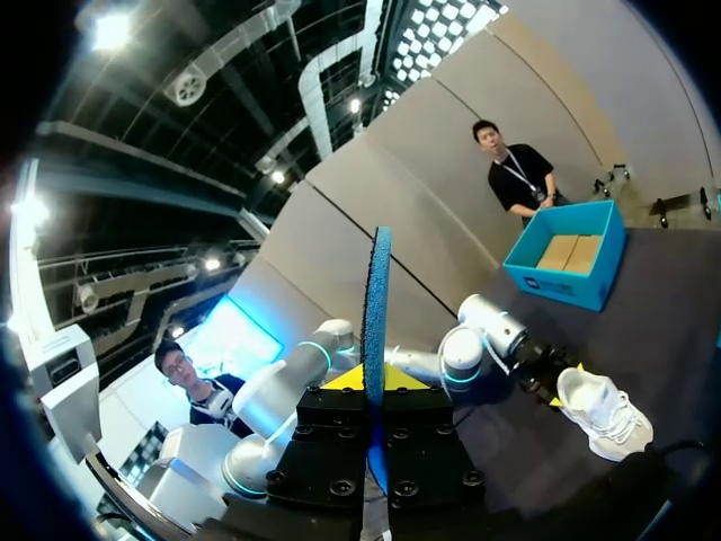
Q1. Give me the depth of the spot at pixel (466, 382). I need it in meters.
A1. Approximately 0.530 meters.

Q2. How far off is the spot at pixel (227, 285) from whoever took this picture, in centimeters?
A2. Roughly 554.3 centimeters from the viewpoint.

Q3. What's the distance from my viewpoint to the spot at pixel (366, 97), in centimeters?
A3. 470.7 centimeters.

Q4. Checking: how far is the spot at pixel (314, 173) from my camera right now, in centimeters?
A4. 155.3 centimeters or so.

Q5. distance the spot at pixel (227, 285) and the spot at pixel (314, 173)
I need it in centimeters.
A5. Straight line: 547.7 centimeters.

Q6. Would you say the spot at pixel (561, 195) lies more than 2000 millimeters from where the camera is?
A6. nope

